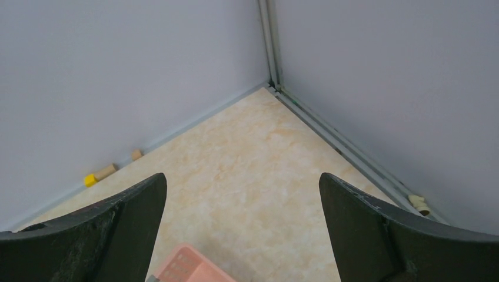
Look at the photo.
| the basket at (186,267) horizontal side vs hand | Left. |
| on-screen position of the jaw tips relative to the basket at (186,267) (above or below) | Above. |
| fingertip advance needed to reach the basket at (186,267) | 1.3 inches. |
